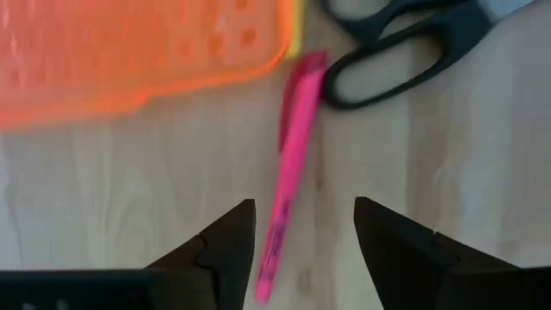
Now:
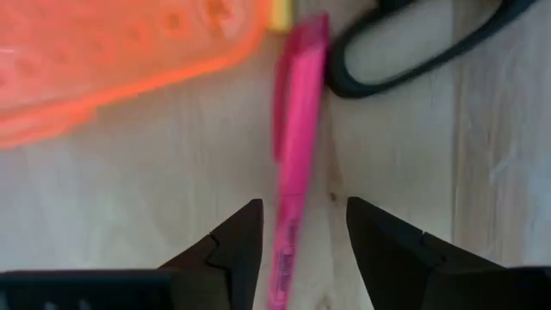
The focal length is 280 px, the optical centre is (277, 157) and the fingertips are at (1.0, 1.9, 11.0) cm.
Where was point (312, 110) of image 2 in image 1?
[309, 120]
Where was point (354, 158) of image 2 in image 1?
[337, 156]
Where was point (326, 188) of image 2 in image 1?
[315, 177]
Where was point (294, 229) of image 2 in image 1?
[287, 208]
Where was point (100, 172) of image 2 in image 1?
[133, 156]
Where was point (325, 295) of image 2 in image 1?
[308, 267]
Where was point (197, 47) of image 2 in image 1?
[232, 63]
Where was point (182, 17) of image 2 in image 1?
[224, 41]
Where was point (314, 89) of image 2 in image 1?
[311, 105]
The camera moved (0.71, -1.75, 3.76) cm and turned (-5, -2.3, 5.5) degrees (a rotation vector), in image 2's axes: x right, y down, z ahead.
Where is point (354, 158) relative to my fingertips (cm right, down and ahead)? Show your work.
In image 1: (337, 156)
Lens distortion: small
Without the rotation = (337, 156) rotated by (5, 2.3, -5.5) degrees = (348, 125)
Parallax in y = 125 - 158 = -33 px
Pixels from centre = 125 - 157 = -32 px
Depth = (focal length · move down - pixels from centre · move ahead) / parallax = (280 · (-1.75) - (-32) · 3.76) / (-33) = (-490 - (-120.32)) / (-33) = -369.68 / (-33) = 11.2 cm
Right of the camera = (x - centre x) · depth / focal length = (354 - 277) · 11.2 / 280 = 3.1 cm
Down from the camera = (y - centre y) · depth / focal length = (158 - 157) · 11.2 / 280 = 0.0 cm
Offset = (right, down, depth) - fingertips = (3.1, 0.0, 11.2) - (1.0, 1.9, 11.0) = (2.1, -1.9, 0.2) cm
Between the fingers? maybe
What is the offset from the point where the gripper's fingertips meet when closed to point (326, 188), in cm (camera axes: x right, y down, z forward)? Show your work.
In image 1: (315, 177)
Lens distortion: small
Without the rotation = (315, 177) rotated by (5, 2.3, -5.5) degrees = (327, 148)
Parallax in y = 148 - 188 = -40 px
Pixels from centre = 148 - 157 = -9 px
Depth = (focal length · move down - pixels from centre · move ahead) / parallax = (280 · (-1.75) - (-9) · 3.76) / (-40) = (-490 - (-33.84)) / (-40) = -456.16 / (-40) = 11.4 cm
Right of the camera = (x - centre x) · depth / focal length = (326 - 277) · 11.4 / 280 = 2.0 cm
Down from the camera = (y - centre y) · depth / focal length = (188 - 157) · 11.4 / 280 = 1.3 cm
Offset = (right, down, depth) - fingertips = (2.0, 1.3, 11.4) - (1.0, 1.9, 11.0) = (1.0, -0.6, 0.4) cm
Between the fingers? maybe
